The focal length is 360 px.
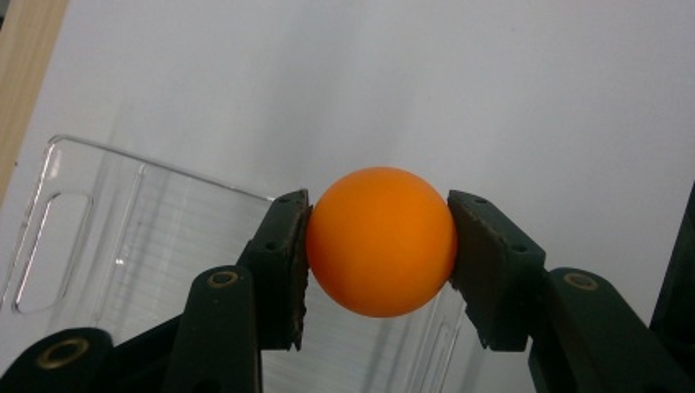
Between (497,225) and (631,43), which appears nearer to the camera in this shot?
(497,225)

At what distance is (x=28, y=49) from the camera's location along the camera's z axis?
32.5 centimetres

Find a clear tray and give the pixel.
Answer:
(90, 238)

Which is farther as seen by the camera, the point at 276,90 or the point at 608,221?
the point at 276,90

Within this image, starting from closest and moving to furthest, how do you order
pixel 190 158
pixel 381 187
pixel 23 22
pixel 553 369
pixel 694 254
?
pixel 553 369 → pixel 381 187 → pixel 694 254 → pixel 190 158 → pixel 23 22

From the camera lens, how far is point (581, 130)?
9.05 inches

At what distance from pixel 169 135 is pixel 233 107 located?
0.058 m

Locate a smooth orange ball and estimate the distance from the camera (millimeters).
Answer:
[381,241], 78 millimeters

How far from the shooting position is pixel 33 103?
31.5 centimetres

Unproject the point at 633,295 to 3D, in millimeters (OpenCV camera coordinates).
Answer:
(179, 62, 219)

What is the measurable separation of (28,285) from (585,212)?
43.4 cm

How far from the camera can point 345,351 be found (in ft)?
0.811

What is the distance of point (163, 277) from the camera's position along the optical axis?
275 mm

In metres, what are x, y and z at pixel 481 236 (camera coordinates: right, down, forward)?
(0.030, 0.009, 0.079)

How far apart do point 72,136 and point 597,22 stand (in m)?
0.408

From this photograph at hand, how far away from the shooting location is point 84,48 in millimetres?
303

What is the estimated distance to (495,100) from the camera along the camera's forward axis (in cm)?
24.1

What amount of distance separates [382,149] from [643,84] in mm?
171

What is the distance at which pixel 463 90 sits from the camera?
24.5 centimetres
